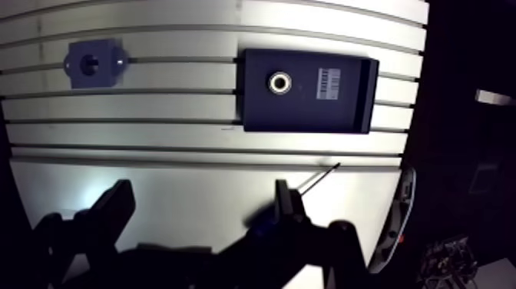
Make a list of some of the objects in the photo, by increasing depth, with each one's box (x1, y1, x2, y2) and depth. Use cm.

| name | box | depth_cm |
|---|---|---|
| purple bearing block | [64, 39, 127, 88] | 40.6 |
| dark blue box | [242, 49, 379, 134] | 44.2 |

